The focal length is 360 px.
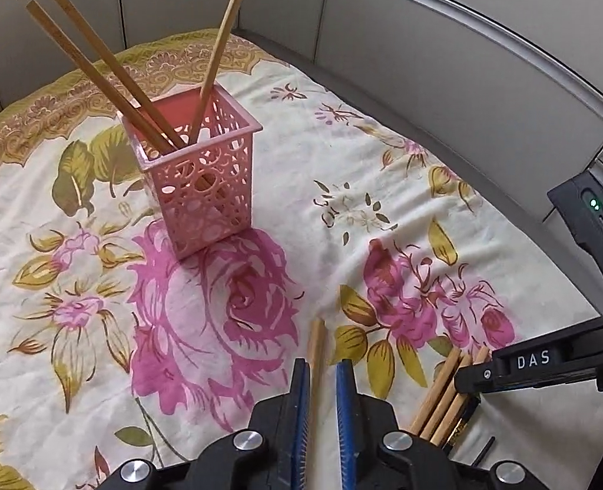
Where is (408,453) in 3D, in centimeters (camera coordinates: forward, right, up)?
(6.6, 2.3, -4.5)

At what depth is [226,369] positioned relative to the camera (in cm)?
22.5

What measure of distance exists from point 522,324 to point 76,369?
352mm

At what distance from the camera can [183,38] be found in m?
0.504

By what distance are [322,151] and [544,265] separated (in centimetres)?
25.3

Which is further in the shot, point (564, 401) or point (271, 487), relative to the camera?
point (564, 401)

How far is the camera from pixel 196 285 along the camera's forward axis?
26.1cm

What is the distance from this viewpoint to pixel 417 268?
288 mm

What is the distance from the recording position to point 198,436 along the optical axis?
0.196m

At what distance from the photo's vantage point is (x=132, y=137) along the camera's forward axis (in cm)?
20.4

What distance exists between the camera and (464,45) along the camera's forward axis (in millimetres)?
605

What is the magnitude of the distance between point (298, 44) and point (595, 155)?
0.834 meters

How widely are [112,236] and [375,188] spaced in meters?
0.241

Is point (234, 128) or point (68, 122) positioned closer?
point (234, 128)

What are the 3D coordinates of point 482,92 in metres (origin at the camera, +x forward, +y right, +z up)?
(0.633, 0.362, 0.324)

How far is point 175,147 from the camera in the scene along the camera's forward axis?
24.2cm

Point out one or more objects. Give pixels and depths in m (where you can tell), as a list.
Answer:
- pink perforated basket (199, 179): 0.226 m
- held chopstick (308, 427)
- cream cloth (337, 250): 0.291 m
